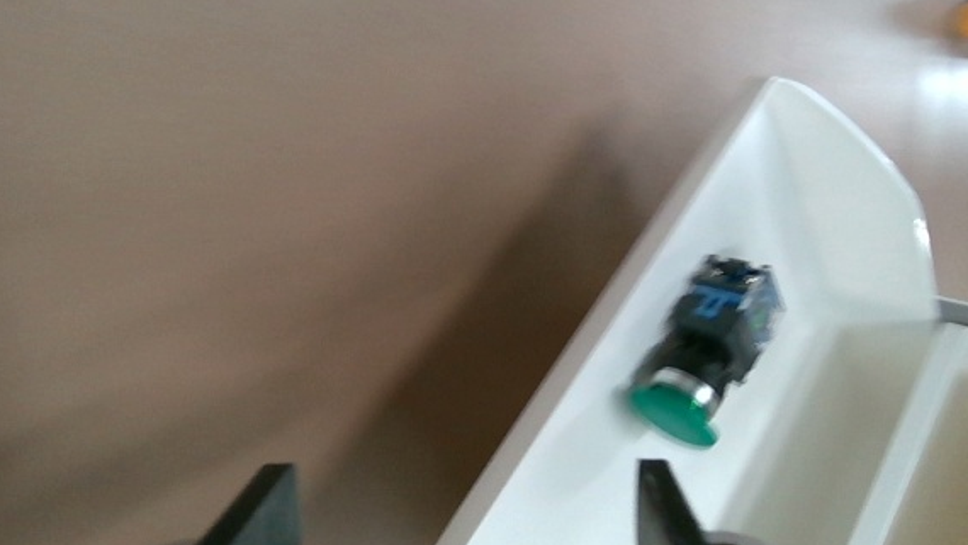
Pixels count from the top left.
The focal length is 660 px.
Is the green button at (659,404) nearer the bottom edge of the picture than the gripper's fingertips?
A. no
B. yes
A.
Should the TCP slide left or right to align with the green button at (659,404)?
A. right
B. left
A.
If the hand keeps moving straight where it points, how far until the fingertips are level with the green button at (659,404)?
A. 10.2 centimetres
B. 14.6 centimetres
A.
